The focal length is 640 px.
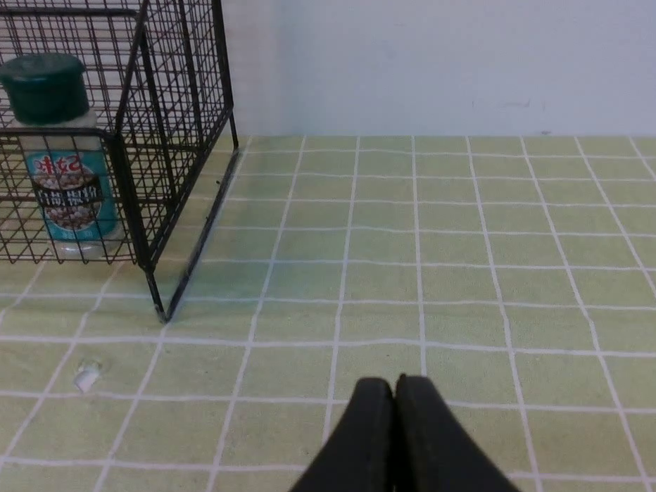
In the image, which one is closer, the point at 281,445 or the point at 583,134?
the point at 281,445

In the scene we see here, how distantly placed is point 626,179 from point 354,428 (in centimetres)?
46.7

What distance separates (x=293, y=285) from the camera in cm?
39.7

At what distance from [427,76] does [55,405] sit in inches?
14.89

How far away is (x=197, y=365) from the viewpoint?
34.2 cm

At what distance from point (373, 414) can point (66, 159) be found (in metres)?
0.280

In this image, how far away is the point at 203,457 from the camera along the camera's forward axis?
294mm

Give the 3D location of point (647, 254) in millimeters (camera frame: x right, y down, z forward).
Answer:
(211, 6, 411)

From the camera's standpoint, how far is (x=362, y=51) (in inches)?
20.93

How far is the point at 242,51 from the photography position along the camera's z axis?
21.21 inches

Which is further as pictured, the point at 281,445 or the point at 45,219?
the point at 45,219

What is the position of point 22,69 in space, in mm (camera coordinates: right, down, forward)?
(-141, -82, 310)

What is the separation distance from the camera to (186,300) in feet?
1.274

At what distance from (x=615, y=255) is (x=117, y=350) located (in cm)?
31.3

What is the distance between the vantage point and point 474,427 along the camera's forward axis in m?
0.300

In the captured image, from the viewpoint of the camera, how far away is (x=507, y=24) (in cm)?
51.1

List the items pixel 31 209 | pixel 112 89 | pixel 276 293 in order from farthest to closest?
pixel 112 89, pixel 31 209, pixel 276 293
